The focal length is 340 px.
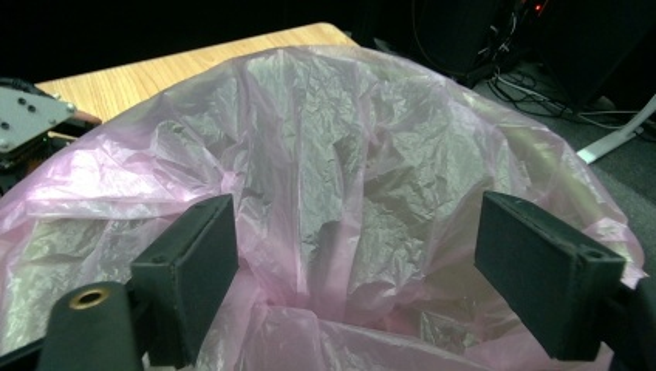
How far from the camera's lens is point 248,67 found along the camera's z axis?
5.97 inches

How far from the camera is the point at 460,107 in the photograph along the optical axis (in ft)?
0.522

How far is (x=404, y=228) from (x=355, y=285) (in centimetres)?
3.4

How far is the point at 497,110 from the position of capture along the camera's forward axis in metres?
0.164

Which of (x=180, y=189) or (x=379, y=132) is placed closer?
(x=180, y=189)

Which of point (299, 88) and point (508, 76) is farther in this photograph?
point (508, 76)

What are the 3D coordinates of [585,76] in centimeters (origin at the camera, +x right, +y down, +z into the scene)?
(110.9, -46.8, 143.2)

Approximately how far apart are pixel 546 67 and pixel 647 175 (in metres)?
0.663

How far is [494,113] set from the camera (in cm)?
16.1

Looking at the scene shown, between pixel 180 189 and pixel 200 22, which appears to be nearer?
pixel 180 189

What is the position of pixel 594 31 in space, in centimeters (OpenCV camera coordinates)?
(111.0, -63.8, 138.6)

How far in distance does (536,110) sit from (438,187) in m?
1.806

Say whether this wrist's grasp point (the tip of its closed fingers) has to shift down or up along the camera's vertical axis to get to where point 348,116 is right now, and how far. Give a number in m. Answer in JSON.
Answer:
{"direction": "up", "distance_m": 0.038}

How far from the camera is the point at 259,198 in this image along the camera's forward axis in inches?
5.25

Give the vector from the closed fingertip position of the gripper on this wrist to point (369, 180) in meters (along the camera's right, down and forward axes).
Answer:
(0.010, -0.009, 0.038)

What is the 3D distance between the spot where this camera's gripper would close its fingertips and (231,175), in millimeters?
51

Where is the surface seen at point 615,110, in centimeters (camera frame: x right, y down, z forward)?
(137.6, -35.8, 159.7)

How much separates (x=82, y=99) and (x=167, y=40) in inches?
34.88

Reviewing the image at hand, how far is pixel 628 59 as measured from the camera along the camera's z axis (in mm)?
1294

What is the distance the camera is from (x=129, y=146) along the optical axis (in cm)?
12.3

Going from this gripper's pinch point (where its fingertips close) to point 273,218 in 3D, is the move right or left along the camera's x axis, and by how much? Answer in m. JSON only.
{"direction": "left", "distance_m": 0.030}

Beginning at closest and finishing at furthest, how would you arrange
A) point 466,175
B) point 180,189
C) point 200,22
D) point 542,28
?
1. point 180,189
2. point 466,175
3. point 200,22
4. point 542,28

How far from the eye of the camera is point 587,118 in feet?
5.337

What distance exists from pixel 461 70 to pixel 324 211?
5.352 feet

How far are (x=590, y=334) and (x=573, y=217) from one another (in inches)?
3.65

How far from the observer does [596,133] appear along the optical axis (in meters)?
1.557

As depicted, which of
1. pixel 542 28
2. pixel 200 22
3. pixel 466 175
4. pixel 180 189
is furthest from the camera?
pixel 542 28
